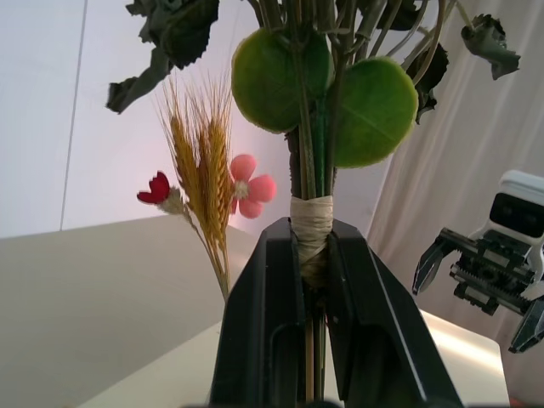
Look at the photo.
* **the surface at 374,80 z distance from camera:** 8.1 cm
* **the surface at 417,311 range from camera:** 6.4 cm
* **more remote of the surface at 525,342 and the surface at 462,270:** the surface at 462,270
